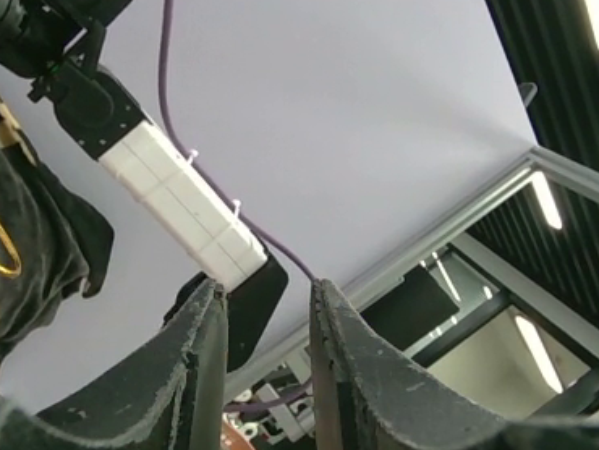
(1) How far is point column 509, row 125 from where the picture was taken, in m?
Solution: 1.052
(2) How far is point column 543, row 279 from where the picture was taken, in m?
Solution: 4.841
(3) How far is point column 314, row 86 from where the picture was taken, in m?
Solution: 0.893
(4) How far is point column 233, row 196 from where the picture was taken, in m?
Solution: 0.923
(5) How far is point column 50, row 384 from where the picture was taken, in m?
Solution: 0.947
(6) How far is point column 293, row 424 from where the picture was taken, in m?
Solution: 1.176
